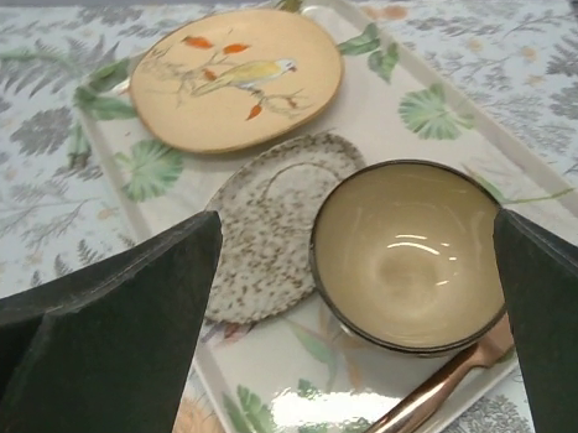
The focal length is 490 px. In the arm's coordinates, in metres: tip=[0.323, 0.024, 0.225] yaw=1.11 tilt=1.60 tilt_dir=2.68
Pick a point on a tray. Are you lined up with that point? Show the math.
Tray: at (292, 384)
Going straight down, the gripper lands at: (366, 408)
Error right in the picture ≈ -0.047 m
Error up in the picture ≈ 0.014 m
Picture right, in the arm's axes = (cos(yaw), sin(yaw)) = (cos(1.11), sin(1.11)) = (0.445, 0.896)
Picture up, in the arm's axes = (-sin(yaw), cos(yaw)) = (-0.896, 0.445)
Move = error right × picture right + error up × picture up = -0.047 × (0.445, 0.896) + 0.014 × (-0.896, 0.445) = (-0.033, -0.036) m
New position = tip + move = (0.323, 0.024) + (-0.033, -0.036) = (0.290, -0.012) m
Length of the move = √((-0.033)² + (-0.036)²) = 0.049 m
Lined up (within 0.02 m)? 0.049 ≥ 0.02, so no
